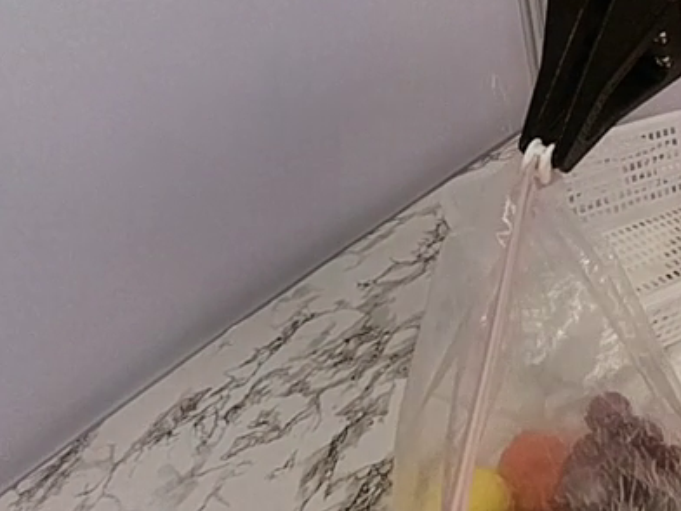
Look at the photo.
What depth does the camera see the surface at (x=285, y=223) at in cm?
about 70.9cm
Camera-wise, the surface at (x=480, y=53) or the surface at (x=46, y=13), which is closer?
the surface at (x=46, y=13)
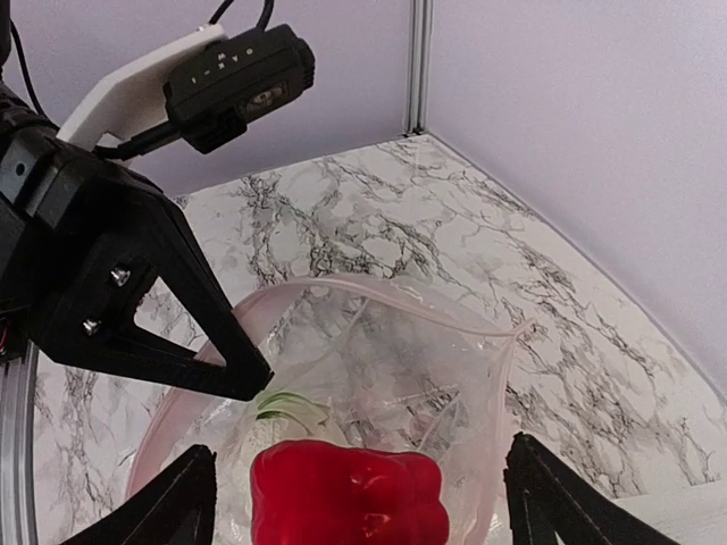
What depth does the camera see the surface at (x=486, y=189) at in cm?
about 58.4cm
Camera-wise, the surface at (x=169, y=295) or the surface at (x=46, y=428), which is closer?
the surface at (x=46, y=428)
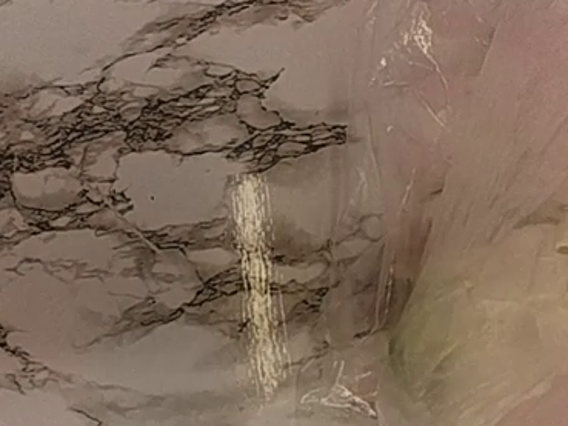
What depth does the camera see the surface at (x=157, y=272) at in cm?
about 24.3cm
Camera-wise, the surface at (x=319, y=23) or the surface at (x=59, y=348), which is closer?
the surface at (x=59, y=348)
